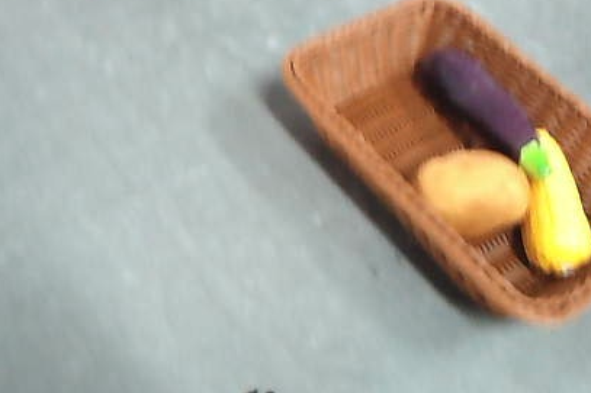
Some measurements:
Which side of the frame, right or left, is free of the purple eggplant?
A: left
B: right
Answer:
A
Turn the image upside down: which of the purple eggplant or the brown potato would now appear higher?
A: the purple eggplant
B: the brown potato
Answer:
B
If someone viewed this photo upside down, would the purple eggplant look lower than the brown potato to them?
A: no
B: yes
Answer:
B
